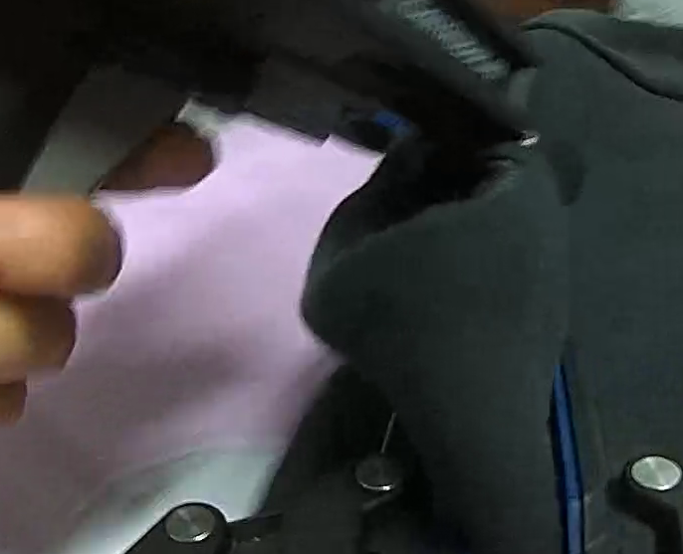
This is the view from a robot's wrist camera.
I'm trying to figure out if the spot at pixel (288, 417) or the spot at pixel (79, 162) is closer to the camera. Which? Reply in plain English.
The closer one is the spot at pixel (79, 162).
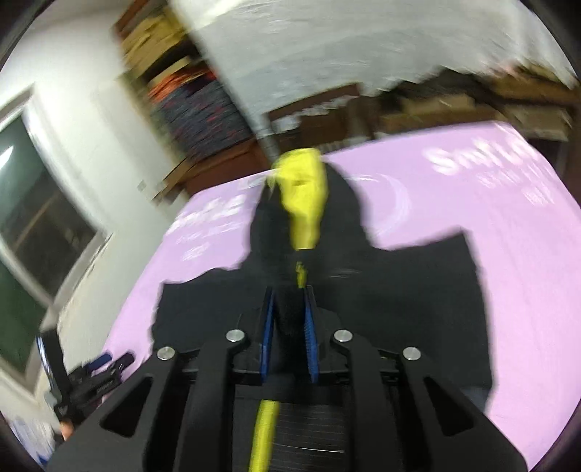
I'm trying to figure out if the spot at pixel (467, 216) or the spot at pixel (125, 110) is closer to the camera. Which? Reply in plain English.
The closer one is the spot at pixel (467, 216).
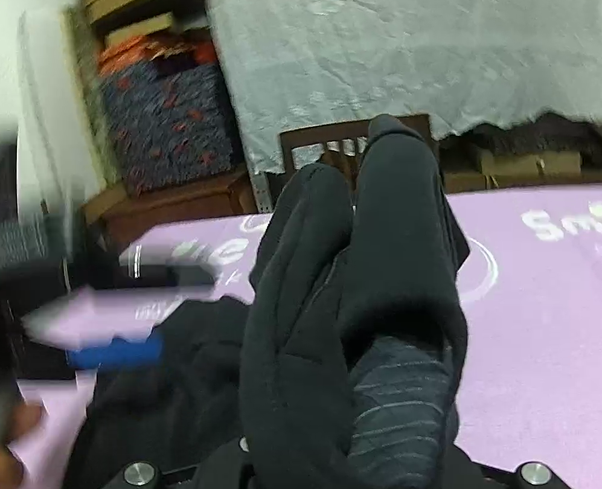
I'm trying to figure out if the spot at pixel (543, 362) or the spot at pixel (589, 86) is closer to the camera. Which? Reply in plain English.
The closer one is the spot at pixel (543, 362).
